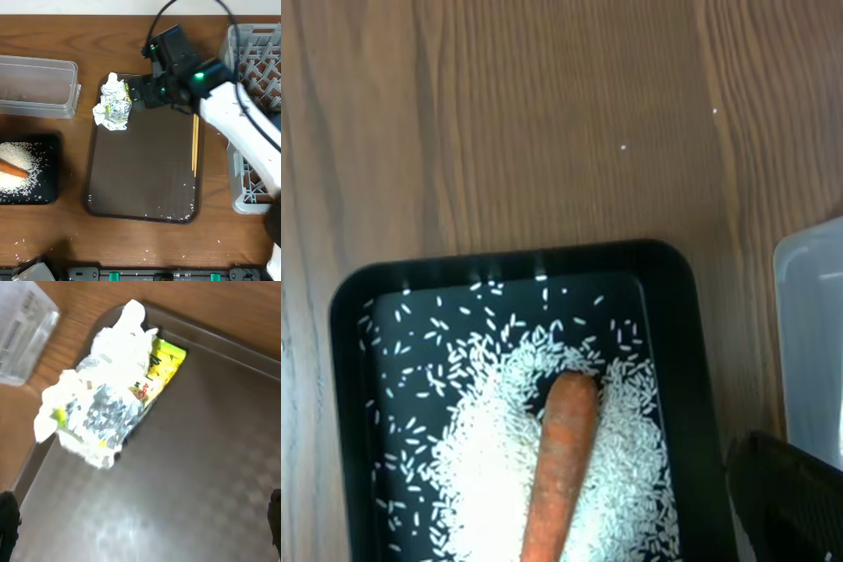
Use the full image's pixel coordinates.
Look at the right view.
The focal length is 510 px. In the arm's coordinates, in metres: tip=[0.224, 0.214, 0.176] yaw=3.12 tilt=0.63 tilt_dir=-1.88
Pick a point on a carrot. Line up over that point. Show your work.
Carrot: pixel (563, 459)
Going straight down, the gripper lands at: (420, 391)
Gap right in the picture ≈ 0.071 m
Gap up in the picture ≈ -0.032 m
Picture right, in the arm's axes = (cos(yaw), sin(yaw)) = (cos(3.12), sin(3.12)) = (-1.000, 0.022)
Picture up, in the arm's axes = (-sin(yaw), cos(yaw)) = (-0.022, -1.000)
Move = gap right * picture right + gap up * picture up = 0.071 * (-1.000, 0.022) + (-0.032) * (-0.022, -1.000) = (-0.070, 0.034) m
Goal = tip + move = (0.224, 0.214) + (-0.070, 0.034) = (0.154, 0.248) m
Distance to move = sqrt((-0.070)^2 + 0.034^2) = 0.078 m
Lined up already (within 0.02 m)? 0.078 >= 0.02, so no
